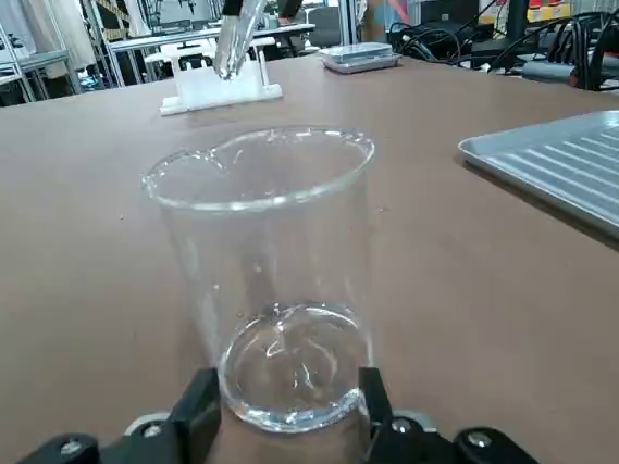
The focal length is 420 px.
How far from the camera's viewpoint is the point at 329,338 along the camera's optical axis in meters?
0.17

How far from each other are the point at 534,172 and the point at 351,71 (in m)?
0.65

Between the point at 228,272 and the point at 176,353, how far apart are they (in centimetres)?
7.7

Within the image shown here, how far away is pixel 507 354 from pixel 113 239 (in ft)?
0.94

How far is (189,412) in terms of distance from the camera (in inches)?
4.57

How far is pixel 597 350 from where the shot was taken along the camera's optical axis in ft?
0.57

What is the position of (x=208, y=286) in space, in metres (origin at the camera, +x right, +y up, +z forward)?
(-0.039, -0.021, 0.163)

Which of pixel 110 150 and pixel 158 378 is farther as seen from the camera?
pixel 110 150

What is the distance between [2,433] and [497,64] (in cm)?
88.6

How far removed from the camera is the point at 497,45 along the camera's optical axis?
35.45 inches

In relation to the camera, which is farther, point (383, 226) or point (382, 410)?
point (383, 226)

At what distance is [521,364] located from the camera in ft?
0.57

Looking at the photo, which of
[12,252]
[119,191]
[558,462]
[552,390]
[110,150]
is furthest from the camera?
[110,150]

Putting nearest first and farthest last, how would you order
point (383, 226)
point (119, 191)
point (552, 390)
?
point (552, 390), point (383, 226), point (119, 191)

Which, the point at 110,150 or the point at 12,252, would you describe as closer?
the point at 12,252

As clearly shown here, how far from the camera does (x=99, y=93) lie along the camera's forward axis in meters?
1.17

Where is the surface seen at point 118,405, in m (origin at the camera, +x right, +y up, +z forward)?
(-0.084, -0.076, 0.183)

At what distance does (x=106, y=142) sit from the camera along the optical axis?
640mm

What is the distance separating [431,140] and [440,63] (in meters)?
0.54

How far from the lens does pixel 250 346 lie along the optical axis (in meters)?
0.17

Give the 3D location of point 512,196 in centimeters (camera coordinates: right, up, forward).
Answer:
(15.0, 2.6, 30.8)

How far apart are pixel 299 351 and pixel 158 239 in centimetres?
19.4

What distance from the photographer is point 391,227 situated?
0.955 ft
